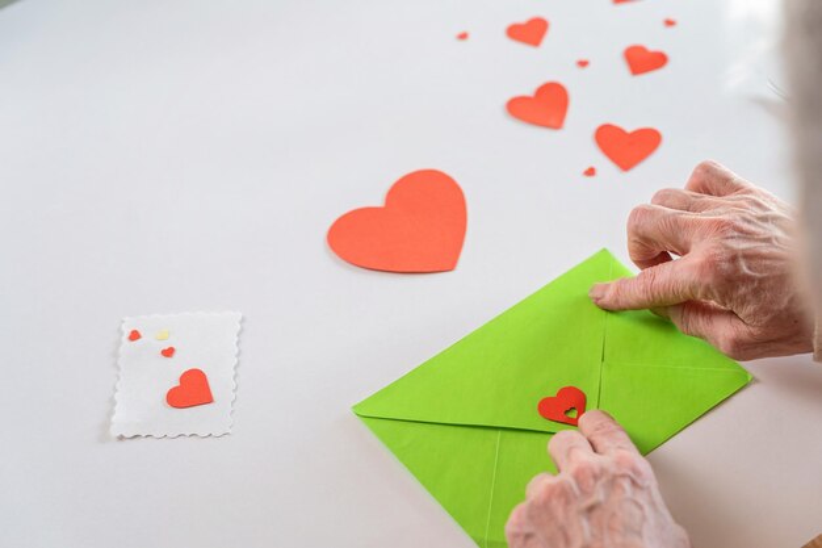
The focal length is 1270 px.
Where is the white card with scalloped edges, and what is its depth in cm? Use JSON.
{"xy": [176, 375], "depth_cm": 62.8}
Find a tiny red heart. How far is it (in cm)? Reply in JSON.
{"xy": [563, 406], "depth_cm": 59.5}
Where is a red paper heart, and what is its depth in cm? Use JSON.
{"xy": [406, 228], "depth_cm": 67.2}
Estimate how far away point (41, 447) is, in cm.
61.2
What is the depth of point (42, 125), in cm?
74.1
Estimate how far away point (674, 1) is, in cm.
76.1
